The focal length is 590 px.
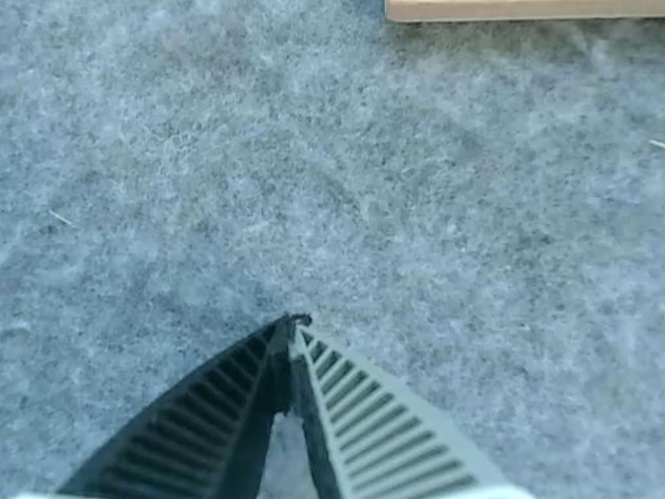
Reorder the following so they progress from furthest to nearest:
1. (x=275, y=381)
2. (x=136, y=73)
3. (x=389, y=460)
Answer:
(x=136, y=73) > (x=275, y=381) > (x=389, y=460)

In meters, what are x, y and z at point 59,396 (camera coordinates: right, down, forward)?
(-0.061, 0.033, 0.131)

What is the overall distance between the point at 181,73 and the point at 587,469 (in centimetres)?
12.6

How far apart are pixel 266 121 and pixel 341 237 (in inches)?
1.27

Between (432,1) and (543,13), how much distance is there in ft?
0.082

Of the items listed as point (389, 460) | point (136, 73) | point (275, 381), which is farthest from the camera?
point (136, 73)

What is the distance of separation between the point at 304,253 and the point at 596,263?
0.064 m

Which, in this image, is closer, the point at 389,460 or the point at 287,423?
the point at 389,460

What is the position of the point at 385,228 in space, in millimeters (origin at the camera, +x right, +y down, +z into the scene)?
(12, -5, 134)

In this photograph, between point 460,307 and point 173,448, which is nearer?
point 173,448

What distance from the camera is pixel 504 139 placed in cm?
13.6

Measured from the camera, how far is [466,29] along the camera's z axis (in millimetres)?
138

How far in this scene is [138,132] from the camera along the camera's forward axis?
5.39 inches

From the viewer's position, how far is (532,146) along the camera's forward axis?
0.135 meters

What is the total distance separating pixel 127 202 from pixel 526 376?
0.319ft

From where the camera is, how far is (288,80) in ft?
0.452

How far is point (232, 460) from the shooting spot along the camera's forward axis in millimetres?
91

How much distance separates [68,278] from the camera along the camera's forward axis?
13.3 cm

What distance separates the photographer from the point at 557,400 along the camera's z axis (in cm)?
12.9

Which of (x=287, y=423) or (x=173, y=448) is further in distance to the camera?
(x=287, y=423)

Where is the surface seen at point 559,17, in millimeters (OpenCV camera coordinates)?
(50, -51, 134)

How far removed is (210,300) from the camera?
133mm

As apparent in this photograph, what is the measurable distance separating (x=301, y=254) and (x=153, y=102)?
0.050m
